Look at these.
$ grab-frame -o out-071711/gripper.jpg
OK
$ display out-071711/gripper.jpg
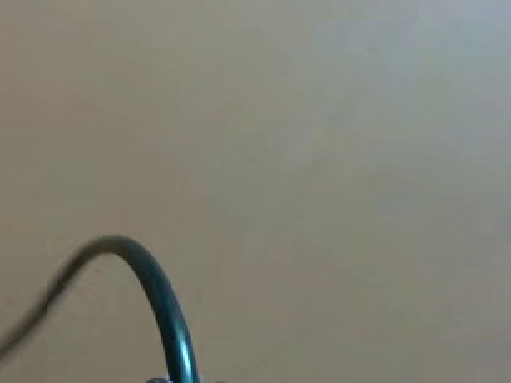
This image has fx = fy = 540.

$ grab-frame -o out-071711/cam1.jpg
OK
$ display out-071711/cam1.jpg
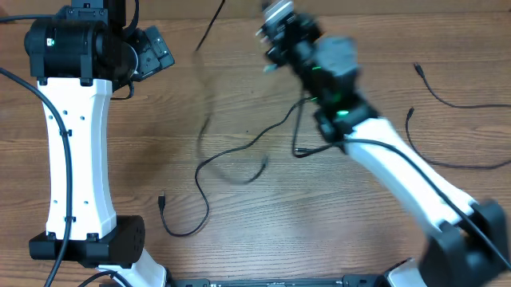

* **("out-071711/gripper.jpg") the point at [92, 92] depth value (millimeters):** 438
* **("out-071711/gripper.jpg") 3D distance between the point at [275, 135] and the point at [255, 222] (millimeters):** 65
